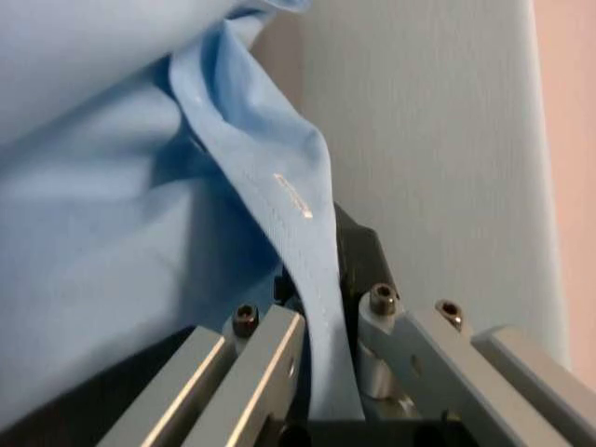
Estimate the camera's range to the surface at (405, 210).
46.8cm
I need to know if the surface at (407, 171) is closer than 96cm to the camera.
yes
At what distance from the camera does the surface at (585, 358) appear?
42.0cm
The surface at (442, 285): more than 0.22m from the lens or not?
yes
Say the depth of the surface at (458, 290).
43.8cm
